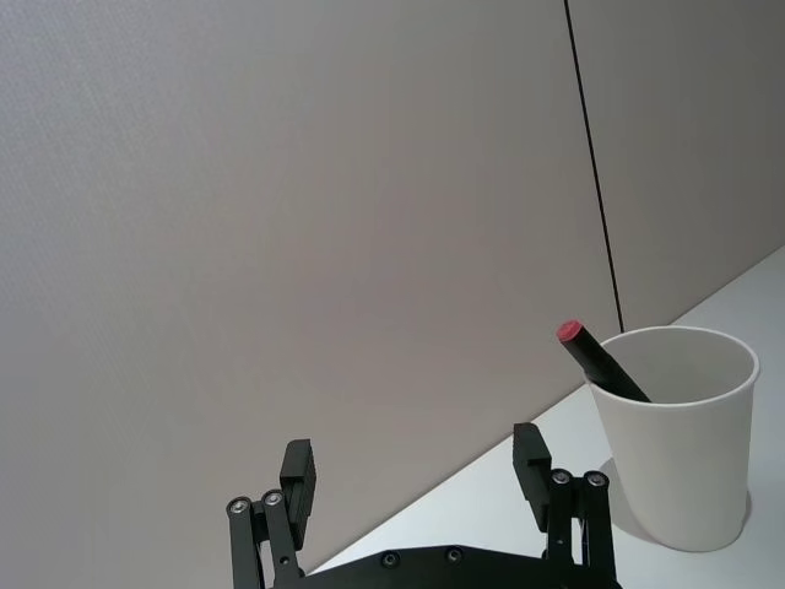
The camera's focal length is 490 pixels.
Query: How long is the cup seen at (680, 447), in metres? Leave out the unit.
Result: 0.134
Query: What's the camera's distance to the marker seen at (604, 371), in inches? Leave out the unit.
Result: 11.3
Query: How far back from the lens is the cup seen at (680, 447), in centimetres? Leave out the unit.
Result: 25.5
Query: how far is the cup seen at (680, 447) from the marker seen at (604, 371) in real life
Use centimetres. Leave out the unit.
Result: 5.5
